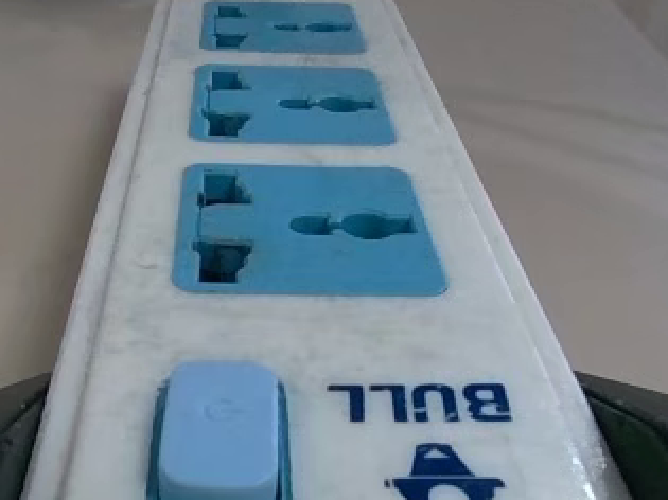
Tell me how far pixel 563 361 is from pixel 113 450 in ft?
0.157

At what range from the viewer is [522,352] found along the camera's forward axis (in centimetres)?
9.2

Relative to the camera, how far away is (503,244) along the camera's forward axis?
0.371 ft

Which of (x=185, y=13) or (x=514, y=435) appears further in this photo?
(x=185, y=13)

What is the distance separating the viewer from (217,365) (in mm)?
81

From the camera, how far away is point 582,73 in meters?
0.258

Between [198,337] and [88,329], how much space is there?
12mm

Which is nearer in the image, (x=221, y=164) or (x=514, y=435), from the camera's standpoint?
(x=514, y=435)

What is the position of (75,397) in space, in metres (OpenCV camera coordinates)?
(-0.026, 0.015, 0.080)

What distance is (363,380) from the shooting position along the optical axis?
0.085 metres

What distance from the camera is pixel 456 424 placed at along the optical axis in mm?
81

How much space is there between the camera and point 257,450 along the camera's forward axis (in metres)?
0.072

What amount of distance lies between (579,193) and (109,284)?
0.129m

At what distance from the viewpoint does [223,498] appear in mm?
68

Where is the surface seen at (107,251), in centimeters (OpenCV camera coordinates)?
(-2.9, 0.0, 10.6)

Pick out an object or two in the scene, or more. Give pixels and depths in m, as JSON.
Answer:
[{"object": "power strip", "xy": [319, 229], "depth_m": 0.116}]

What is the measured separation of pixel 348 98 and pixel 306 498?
3.58 inches

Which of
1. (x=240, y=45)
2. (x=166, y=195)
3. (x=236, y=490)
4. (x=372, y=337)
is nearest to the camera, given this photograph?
(x=236, y=490)
